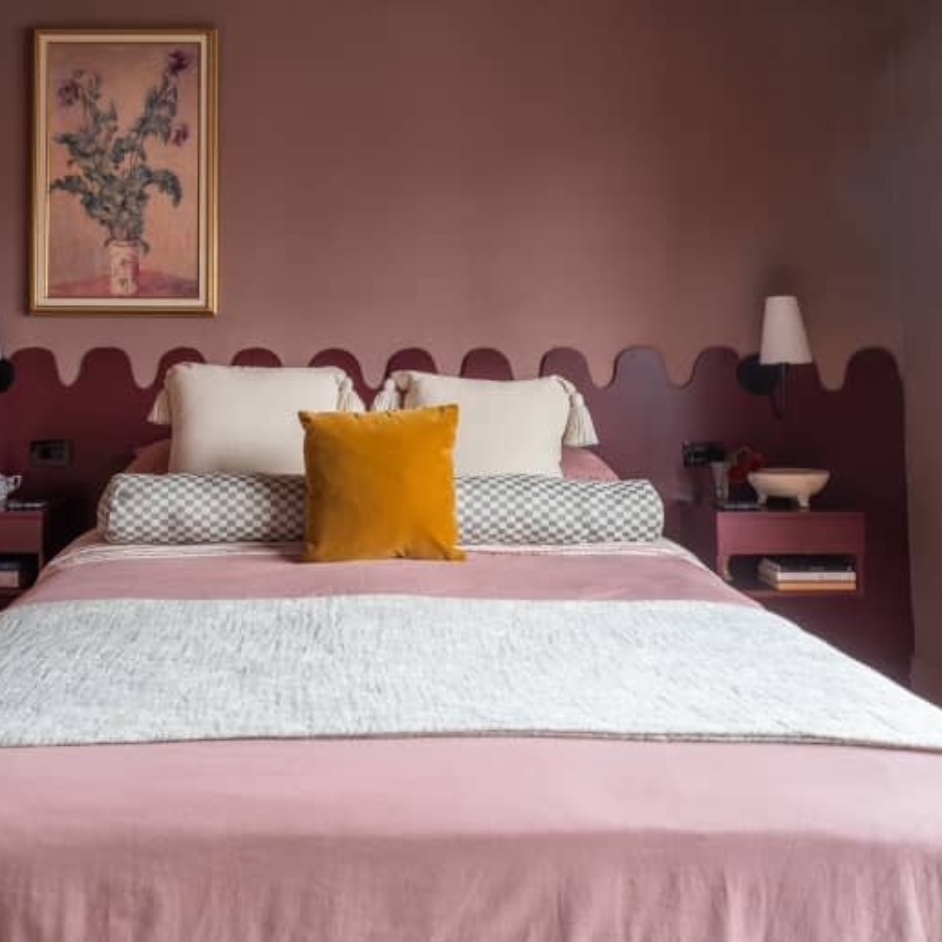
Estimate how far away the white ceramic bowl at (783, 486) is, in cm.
315.0
